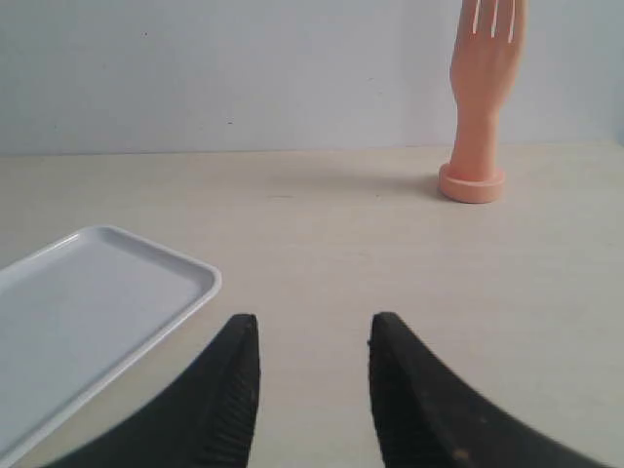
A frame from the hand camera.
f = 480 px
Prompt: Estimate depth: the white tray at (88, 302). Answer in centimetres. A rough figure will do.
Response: Around 42 centimetres.

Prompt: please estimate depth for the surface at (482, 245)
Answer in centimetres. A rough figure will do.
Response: Around 48 centimetres.

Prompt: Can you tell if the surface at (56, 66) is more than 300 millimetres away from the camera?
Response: Yes.

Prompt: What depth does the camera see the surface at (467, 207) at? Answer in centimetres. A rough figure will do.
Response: Around 54 centimetres.

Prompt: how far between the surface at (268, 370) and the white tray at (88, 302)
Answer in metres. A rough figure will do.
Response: Around 0.18 metres.

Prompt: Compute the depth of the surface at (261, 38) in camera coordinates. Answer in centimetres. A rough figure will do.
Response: Around 62 centimetres.

